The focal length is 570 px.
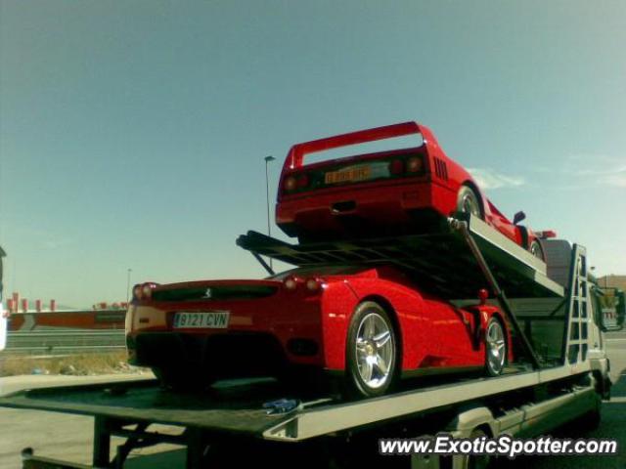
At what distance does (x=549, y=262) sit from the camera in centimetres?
795

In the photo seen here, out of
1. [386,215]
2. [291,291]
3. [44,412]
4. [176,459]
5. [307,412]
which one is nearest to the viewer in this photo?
[307,412]

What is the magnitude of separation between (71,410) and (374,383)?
69.3 inches

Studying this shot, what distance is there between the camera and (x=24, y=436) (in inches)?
280

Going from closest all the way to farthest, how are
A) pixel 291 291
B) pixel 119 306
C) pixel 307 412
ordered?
pixel 307 412
pixel 291 291
pixel 119 306

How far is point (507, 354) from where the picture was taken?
17.8 ft

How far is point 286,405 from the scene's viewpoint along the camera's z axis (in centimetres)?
276

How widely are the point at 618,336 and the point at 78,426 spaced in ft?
112

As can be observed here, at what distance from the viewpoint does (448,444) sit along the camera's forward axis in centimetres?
371

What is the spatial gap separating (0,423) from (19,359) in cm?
775

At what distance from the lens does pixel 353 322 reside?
3.32m

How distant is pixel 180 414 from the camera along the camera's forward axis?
9.53ft

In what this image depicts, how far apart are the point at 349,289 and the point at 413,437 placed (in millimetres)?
1225

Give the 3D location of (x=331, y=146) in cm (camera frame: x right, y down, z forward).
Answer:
(17, -83, 534)

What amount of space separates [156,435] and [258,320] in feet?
3.22

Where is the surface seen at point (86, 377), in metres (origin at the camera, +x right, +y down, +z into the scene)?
(-5.39, 3.41, 13.60)

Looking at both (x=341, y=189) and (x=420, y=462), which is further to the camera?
(x=341, y=189)

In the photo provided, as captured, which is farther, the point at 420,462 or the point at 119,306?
the point at 119,306

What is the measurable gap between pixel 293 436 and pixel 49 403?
1.75 m

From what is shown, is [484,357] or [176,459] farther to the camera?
[176,459]

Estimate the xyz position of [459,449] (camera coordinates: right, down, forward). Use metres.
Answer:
(0.96, 1.42, 3.76)

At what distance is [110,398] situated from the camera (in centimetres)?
375

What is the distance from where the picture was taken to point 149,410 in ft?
10.1
